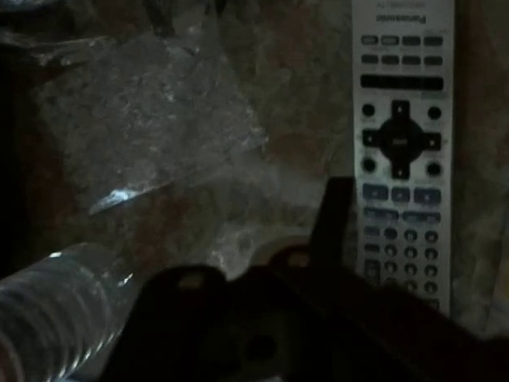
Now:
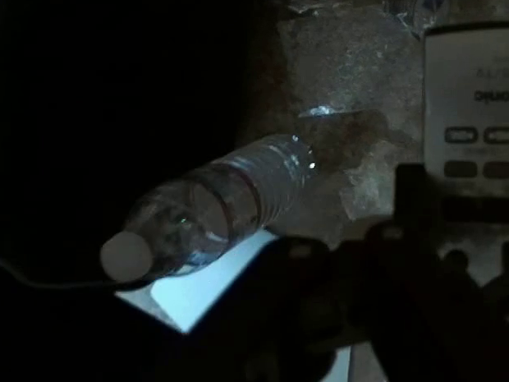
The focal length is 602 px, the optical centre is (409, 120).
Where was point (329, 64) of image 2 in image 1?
[113, 128]
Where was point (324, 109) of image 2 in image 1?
[121, 194]
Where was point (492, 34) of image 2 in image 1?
moved
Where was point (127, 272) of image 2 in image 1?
out of view
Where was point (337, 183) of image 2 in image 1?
hidden
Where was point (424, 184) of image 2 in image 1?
on the gripper
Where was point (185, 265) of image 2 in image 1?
out of view
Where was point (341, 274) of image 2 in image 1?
on the gripper
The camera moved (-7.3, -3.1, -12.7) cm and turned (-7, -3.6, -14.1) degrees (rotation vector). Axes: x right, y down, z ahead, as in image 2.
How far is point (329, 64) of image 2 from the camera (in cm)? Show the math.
Same point in image 1: (113, 128)
Lens distortion: small
With the camera's turn undone = (113, 128) rotated by (7, 3.6, 14.1) degrees = (171, -11)
Parallax in x = 171 - 329 = -158 px
Pixels from centre = 171 - 409 = -238 px
Depth = (focal length * move right - pixels from centre * move ahead) / parallax = (602 * (-7.3) - (-238) * (-12.7)) / (-158) = (-4394.6 - 3022.6) / (-158) = -7417.2 / (-158) = 46.9 cm
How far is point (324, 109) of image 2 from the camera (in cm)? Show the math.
Same point in image 1: (121, 194)
Lens distortion: small
With the camera's turn undone = (121, 194) rotated by (7, 3.6, 14.1) degrees = (166, 54)
Parallax in x = 166 - 324 = -158 px
Pixels from centre = 166 - 409 = -243 px
Depth = (focal length * move right - pixels from centre * move ahead) / parallax = (602 * (-7.3) - (-243) * (-12.7)) / (-158) = (-4394.6 - 3086.1) / (-158) = -7480.7 / (-158) = 47.3 cm
